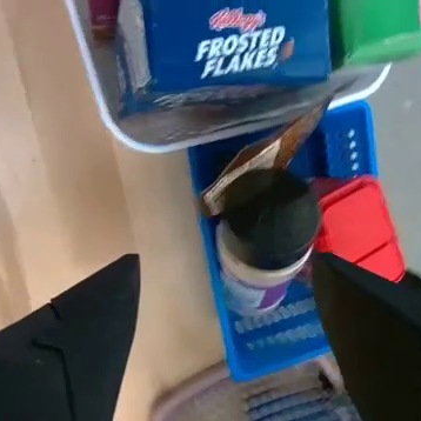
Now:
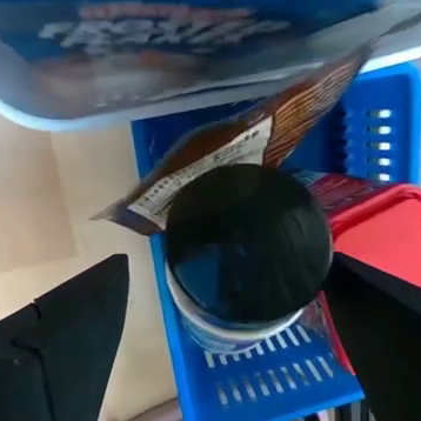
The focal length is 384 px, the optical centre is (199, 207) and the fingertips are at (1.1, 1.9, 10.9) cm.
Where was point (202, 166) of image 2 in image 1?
[244, 165]
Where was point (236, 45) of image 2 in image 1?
[254, 98]
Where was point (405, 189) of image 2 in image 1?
[365, 179]
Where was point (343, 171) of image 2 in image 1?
[327, 176]
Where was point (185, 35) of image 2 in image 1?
[228, 95]
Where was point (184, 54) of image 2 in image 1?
[222, 104]
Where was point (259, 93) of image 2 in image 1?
[268, 124]
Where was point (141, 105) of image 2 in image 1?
[203, 133]
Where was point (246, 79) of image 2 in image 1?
[259, 116]
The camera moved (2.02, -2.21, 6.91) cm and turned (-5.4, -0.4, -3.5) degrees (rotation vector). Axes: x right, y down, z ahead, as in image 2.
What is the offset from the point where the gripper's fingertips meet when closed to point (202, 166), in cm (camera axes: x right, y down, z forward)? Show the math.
In image 1: (244, 165)
Lens distortion: small
Without the rotation = (244, 165) rotated by (5.4, 0.4, 3.5) degrees = (251, 131)
Parallax in x = 251 - 202 = 49 px
Pixels from centre = 251 - 199 = 52 px
Depth = (focal length · move right - pixels from centre · move ahead) / parallax = (384 · 2.02 - 52 · 6.91) / 49 = (775.68 - 359.32) / 49 = 416.36 / 49 = 8.5 cm
Right of the camera = (x - centre x) · depth / focal length = (202 - 199) · 8.5 / 384 = 0.1 cm
Down from the camera = (y - centre y) · depth / focal length = (166 - 207) · 8.5 / 384 = -0.9 cm
From the fingertips = (right, down, depth) - fingertips = (0.1, -0.9, 8.5) - (1.1, 1.9, 10.9) = (-1.0, -2.8, -2.4) cm
Would the fingertips close on that exact spot? no
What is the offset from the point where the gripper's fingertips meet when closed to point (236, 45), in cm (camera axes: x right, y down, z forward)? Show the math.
In image 1: (254, 98)
Lens distortion: small
Without the rotation = (254, 98) rotated by (5.4, 0.4, 3.5) degrees = (266, 61)
Parallax in x = 266 - 236 = 30 px
Pixels from centre = 266 - 199 = 67 px
Depth = (focal length · move right - pixels from centre · move ahead) / parallax = (384 · 2.02 - 67 · 6.91) / 30 = (775.68 - 462.97) / 30 = 312.71 / 30 = 10.4 cm
Right of the camera = (x - centre x) · depth / focal length = (236 - 199) · 10.4 / 384 = 1.0 cm
Down from the camera = (y - centre y) · depth / focal length = (45 - 207) · 10.4 / 384 = -4.4 cm
From the fingertips = (right, down, depth) - fingertips = (1.0, -4.4, 10.4) - (1.1, 1.9, 10.9) = (-0.1, -6.3, -0.5) cm
Would the fingertips close on that exact spot? no
